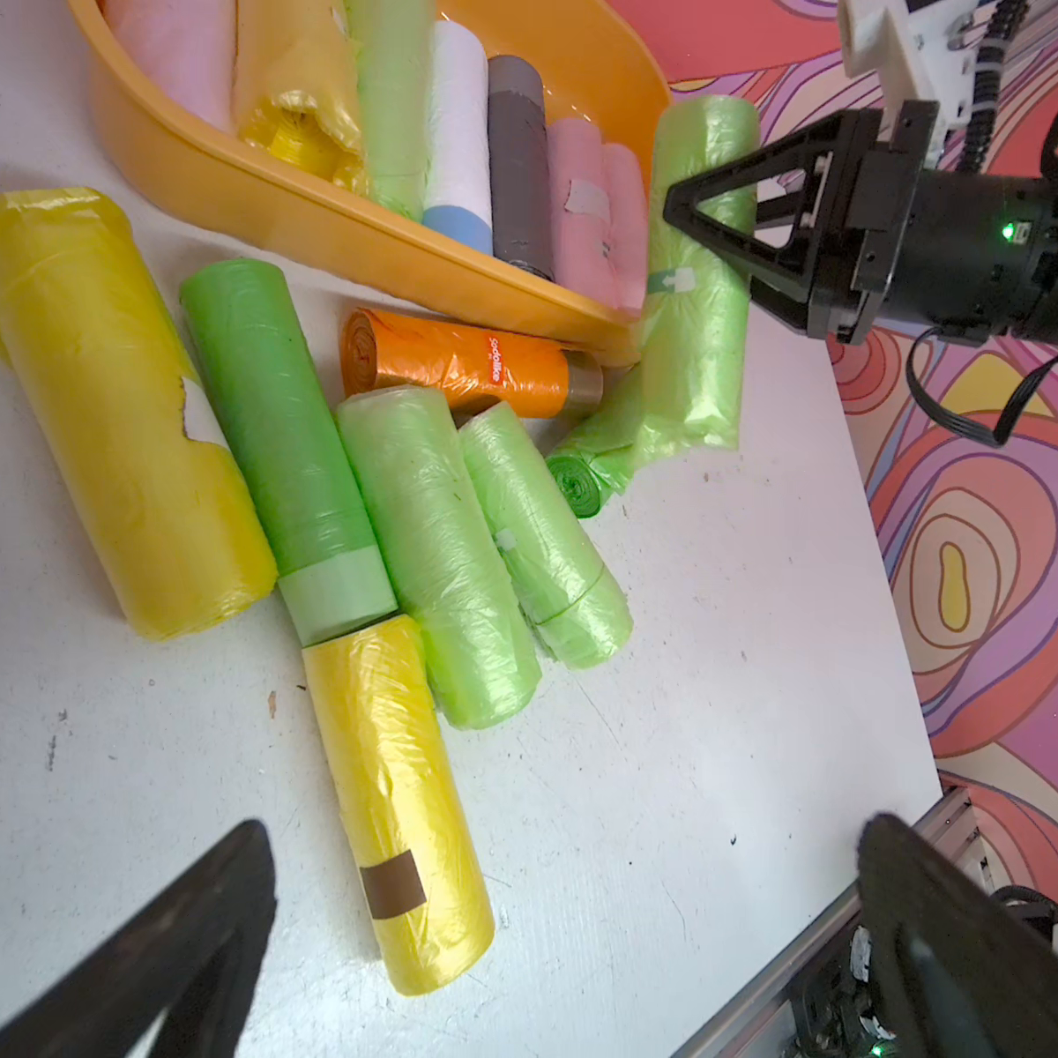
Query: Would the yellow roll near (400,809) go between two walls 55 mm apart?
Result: yes
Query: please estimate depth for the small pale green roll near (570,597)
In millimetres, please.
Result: 300 mm
